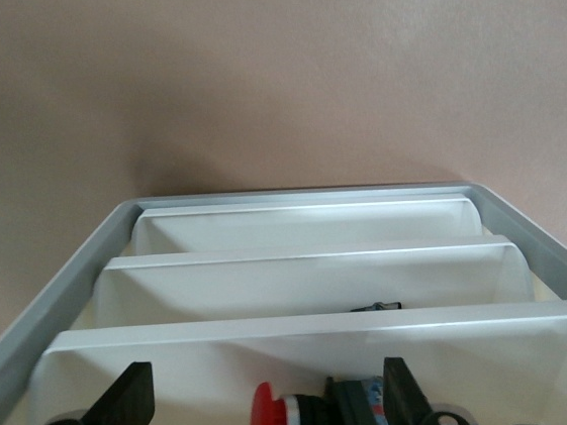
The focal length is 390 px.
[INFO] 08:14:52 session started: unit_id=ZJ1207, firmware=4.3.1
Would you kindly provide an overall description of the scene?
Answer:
The photo shows a white storage unit with a grey frame and several tiers, set against a plain beige or pinkish-brown surface. A small dark item is partly visible in one of the tiers, and a red-ended object with dark and blue parts is near the bottom edge. Black gripper fingers also appear along the bottom of the view.
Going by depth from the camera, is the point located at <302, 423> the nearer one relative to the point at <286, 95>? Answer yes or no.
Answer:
Yes.
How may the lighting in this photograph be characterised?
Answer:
The lighting is soft and somewhat dim, with a diffuse shadow on the surface behind the storage unit.
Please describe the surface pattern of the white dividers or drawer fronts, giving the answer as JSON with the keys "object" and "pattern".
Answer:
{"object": "white dividers or drawer fronts", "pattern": "plain, with no printed pattern"}
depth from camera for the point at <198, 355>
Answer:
17.5 cm.
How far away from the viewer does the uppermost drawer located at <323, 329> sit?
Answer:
17.3 cm.
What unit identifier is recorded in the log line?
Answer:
The recorded unit identifier is ZJ1207.
